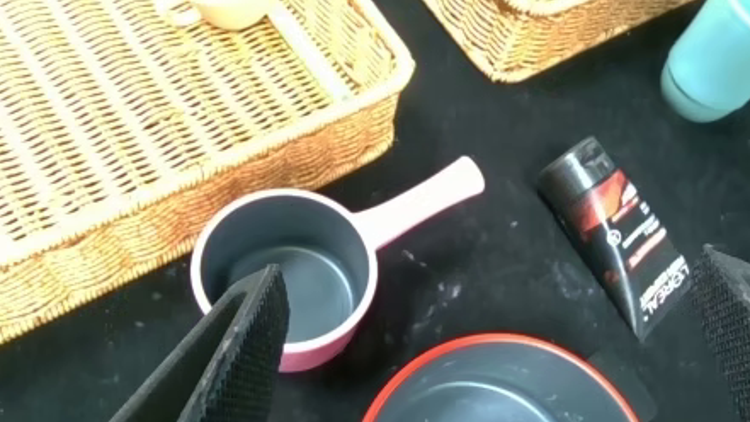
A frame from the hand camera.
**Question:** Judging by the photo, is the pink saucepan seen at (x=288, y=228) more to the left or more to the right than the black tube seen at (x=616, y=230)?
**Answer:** Left.

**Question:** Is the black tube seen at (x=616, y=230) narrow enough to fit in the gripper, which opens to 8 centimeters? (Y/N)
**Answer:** Y.

